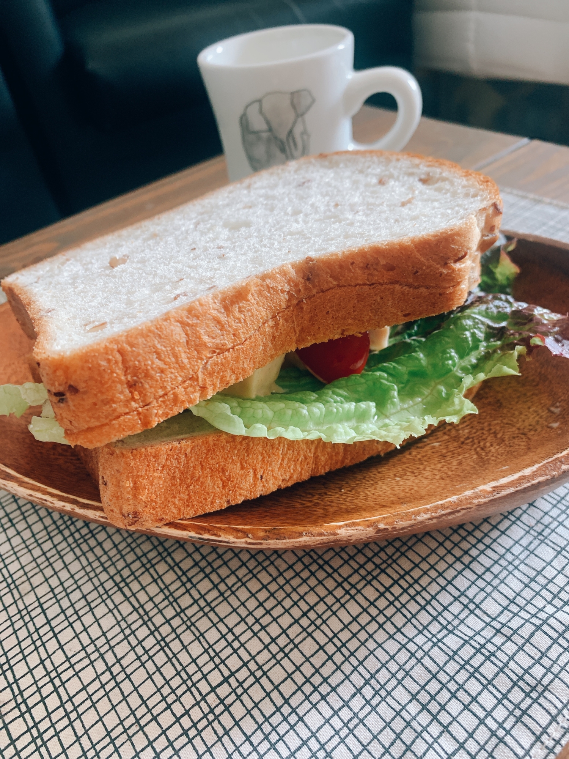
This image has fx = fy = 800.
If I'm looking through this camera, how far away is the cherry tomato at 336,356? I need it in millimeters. 271
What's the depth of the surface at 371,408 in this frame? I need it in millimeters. 256
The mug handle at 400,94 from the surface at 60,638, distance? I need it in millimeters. 275
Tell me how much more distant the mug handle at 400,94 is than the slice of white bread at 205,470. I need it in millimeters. 130
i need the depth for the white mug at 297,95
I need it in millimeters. 354
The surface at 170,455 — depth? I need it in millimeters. 236
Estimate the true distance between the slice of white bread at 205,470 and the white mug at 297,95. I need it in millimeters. 194
